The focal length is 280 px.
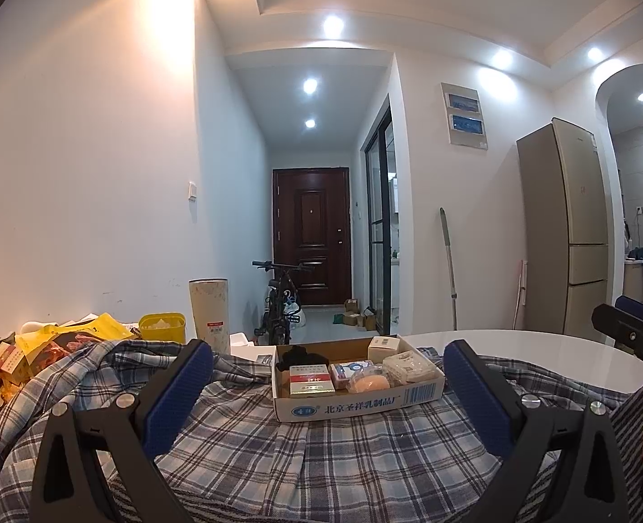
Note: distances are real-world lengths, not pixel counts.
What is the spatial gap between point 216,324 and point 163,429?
472 millimetres

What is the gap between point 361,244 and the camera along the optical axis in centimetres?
376.4

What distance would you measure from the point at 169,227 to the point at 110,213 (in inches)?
16.81

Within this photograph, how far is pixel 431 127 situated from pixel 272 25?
1309 millimetres

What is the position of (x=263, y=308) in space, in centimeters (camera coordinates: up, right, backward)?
(-57.0, -71.2, -329.9)

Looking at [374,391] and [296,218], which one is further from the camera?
[296,218]

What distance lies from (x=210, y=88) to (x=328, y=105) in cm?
153.2

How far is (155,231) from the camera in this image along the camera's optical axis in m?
0.995

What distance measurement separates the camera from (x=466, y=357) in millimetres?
92

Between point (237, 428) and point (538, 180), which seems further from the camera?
point (538, 180)

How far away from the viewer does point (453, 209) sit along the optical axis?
162.2 centimetres

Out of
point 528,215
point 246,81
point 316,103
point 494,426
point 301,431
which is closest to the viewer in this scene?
point 494,426

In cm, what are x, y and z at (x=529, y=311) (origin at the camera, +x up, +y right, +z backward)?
(-36.9, 151.5, -158.7)

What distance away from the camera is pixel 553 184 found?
128.3 cm

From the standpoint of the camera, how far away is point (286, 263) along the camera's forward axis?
433.2 centimetres

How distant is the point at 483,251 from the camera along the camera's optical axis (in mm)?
1636

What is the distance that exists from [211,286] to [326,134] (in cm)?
342.3

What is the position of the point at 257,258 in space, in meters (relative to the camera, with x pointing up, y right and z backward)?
(0.031, -0.743, -3.155)

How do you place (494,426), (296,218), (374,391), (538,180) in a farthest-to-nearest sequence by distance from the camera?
1. (296,218)
2. (538,180)
3. (374,391)
4. (494,426)

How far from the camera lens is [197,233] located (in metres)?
1.457

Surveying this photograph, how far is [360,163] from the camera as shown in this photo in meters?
3.536

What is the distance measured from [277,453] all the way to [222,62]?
2189 millimetres

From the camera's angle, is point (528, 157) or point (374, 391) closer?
point (374, 391)
